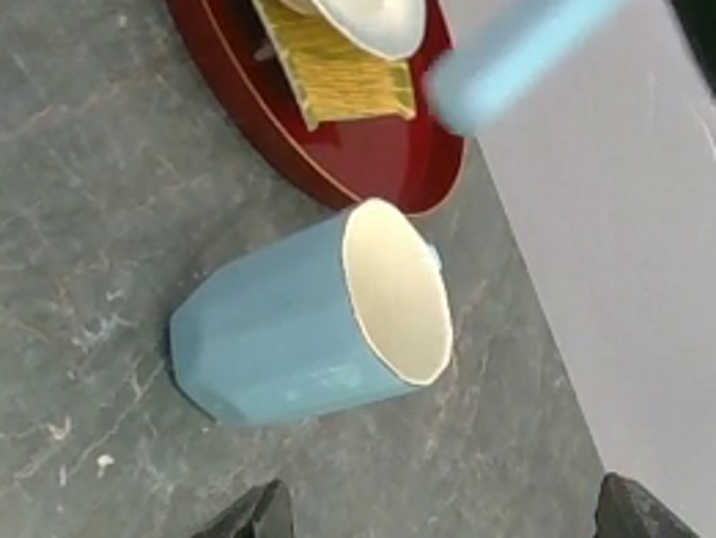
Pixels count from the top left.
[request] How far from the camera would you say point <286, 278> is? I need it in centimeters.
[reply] 44.9cm
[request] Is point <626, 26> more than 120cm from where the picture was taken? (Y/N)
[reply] N
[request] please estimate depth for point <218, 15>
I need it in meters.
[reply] 0.609m
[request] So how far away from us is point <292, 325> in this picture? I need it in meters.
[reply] 0.444m
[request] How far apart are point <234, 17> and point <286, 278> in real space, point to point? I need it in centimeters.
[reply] 23.1cm
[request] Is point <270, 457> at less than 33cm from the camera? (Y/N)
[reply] N
